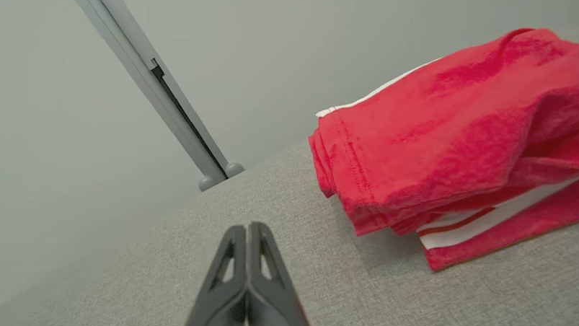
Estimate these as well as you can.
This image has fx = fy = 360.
A straight line from the garment at (487, 130) to the surface at (511, 204) would be 4.9 centimeters long.
Straight-line distance, the surface at (394, 213) to the surface at (326, 232): 8.0 centimeters.
The estimated depth of the garment at (487, 130) from the camera is 18.6 centimeters.
The surface at (435, 45) and the surface at (124, 91) are 61.2 centimeters apart.
